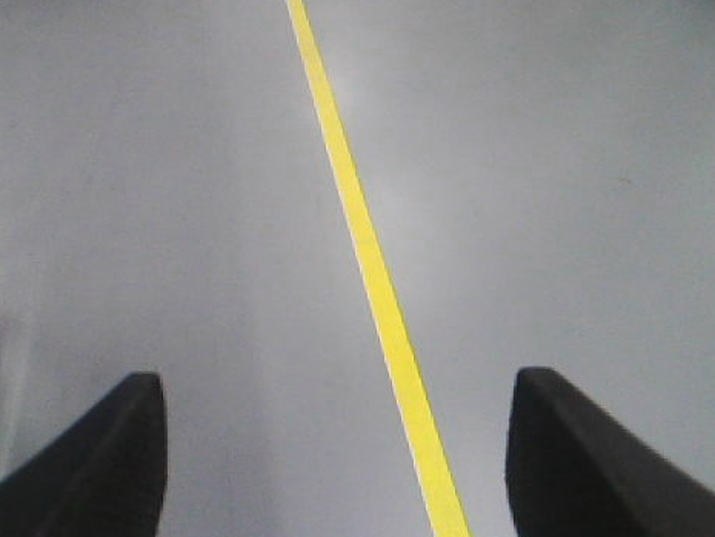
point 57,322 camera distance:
1.3 m
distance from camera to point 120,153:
1.8 m
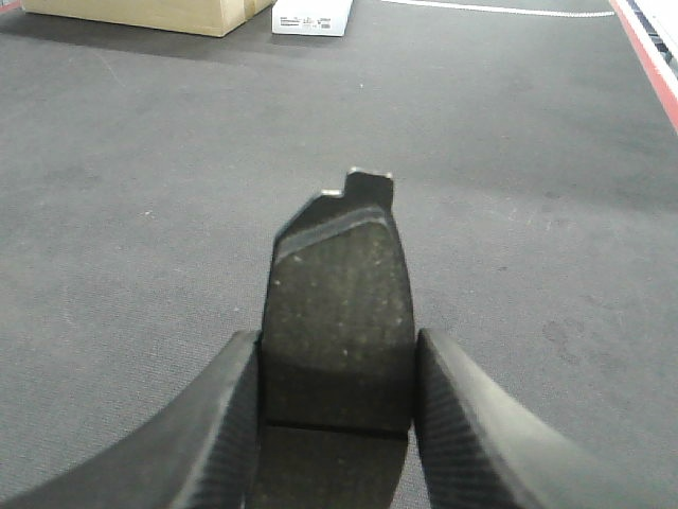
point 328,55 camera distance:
0.9 m
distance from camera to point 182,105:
0.8 m
